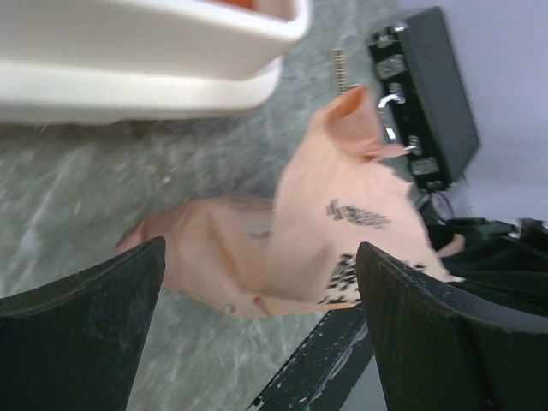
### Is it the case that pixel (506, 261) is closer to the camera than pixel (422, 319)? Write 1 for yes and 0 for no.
0

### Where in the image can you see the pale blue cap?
Pale blue cap not found.

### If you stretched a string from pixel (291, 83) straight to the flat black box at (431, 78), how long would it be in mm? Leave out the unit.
283

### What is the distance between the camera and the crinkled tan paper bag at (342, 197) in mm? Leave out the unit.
205

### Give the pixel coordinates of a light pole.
Light pole not found.

